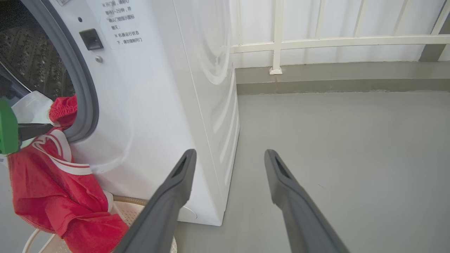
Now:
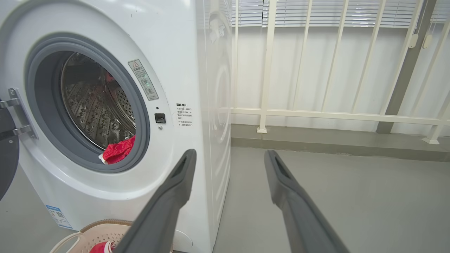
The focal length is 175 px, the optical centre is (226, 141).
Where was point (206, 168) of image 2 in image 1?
[190, 121]
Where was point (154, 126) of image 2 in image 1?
[89, 58]
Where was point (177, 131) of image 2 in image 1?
[122, 57]
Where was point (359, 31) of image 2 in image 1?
out of view
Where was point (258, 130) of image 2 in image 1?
[271, 71]
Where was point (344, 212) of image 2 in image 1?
[385, 163]
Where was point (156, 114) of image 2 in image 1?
[82, 33]
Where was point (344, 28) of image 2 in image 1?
out of view
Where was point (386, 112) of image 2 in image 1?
[441, 31]
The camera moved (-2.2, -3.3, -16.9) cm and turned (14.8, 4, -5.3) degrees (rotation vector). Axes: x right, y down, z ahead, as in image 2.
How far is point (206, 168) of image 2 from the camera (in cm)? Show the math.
Match in image 1: (190, 121)
Lens distortion: small
Corrected for the turn = (190, 121) rotated by (-14.8, -4, 5.3) degrees = (177, 163)
Disparity in x = 177 - 206 = -29 px
Pixels from centre = 177 - 226 = -49 px
Depth = (focal length * move right - pixels from centre * move ahead) / disparity = (175 * (-2.2) - (-49) * (-16.9)) / (-29) = (-385 - 828.1) / (-29) = -1213.1 / (-29) = 41.8 cm
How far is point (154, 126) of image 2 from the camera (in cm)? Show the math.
Match in image 1: (89, 58)
Lens distortion: too large to triangulate
Depth by eye: about 40.8 cm
